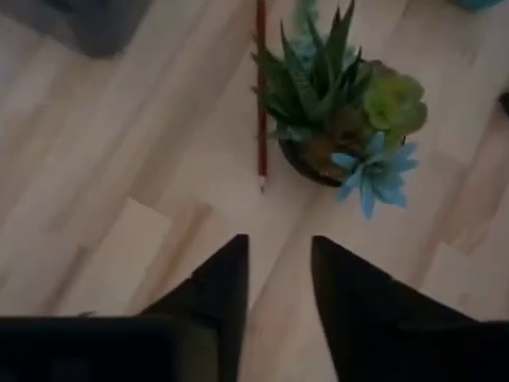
is the robot's hand on the left or right of the potted plant at column 346, row 106 in this shot?
Left.
depth check: moving the red pencil at column 261, row 17 to the potted plant at column 346, row 106, does it go closer to the camera or farther from it?
Closer.
In terms of the image's left and right, which way does the potted plant at column 346, row 106 go to reach the red pencil at column 261, row 17?
Left.
